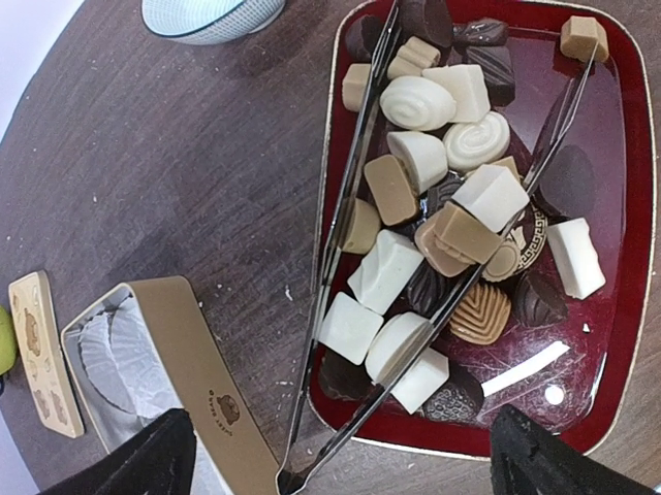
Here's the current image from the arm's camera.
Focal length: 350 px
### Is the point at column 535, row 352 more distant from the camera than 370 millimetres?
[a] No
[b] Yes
[a]

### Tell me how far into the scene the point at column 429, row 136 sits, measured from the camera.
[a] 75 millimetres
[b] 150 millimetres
[b]

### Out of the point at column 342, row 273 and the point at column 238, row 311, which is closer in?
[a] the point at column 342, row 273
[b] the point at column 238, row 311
[a]

